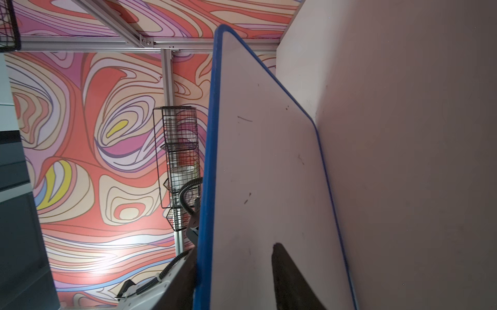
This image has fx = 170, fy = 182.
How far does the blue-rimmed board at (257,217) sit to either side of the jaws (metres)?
right 0.010 metres
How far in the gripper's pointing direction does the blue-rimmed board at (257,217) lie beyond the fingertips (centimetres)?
1.9 centimetres
